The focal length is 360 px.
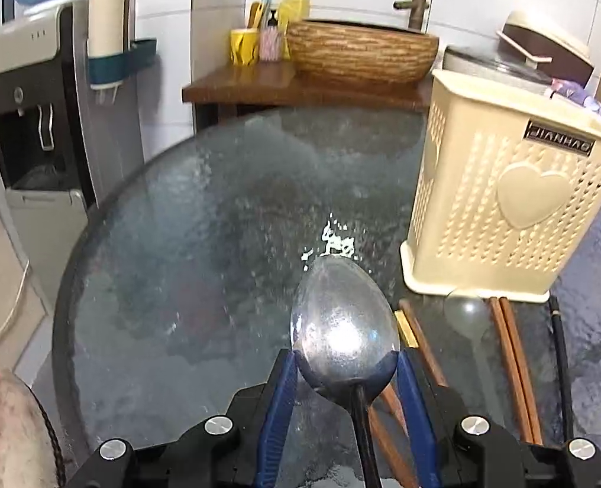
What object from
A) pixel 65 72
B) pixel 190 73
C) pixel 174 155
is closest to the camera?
pixel 174 155

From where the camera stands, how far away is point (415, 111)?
0.665 m

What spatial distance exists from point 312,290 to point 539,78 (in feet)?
2.788

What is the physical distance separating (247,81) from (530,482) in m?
0.886

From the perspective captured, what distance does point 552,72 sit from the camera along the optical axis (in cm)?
74.9

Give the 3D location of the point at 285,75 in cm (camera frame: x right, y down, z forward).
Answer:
(-4.8, -42.8, 85.2)

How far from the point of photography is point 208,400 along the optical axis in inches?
7.80

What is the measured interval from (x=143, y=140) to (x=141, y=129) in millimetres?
34

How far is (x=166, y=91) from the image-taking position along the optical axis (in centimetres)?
83.4

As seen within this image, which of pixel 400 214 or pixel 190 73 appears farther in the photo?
pixel 190 73

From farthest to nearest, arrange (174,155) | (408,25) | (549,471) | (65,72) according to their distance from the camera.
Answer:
1. (408,25)
2. (65,72)
3. (174,155)
4. (549,471)

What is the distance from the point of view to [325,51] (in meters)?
0.721

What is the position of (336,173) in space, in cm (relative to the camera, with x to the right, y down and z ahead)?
(4.1, -8.4, 42.6)

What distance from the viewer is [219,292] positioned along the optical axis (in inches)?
10.58

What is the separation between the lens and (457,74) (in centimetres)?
22.4

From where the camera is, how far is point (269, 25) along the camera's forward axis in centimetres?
95.6

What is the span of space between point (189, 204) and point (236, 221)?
0.204 feet

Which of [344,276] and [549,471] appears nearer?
[549,471]

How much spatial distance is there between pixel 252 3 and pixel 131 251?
3.465 feet

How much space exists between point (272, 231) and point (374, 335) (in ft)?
0.733

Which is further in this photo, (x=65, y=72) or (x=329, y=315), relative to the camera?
(x=65, y=72)

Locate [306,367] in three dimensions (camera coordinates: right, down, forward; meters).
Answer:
(0.001, 0.042, 0.118)

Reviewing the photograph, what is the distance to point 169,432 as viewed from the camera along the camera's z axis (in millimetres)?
179
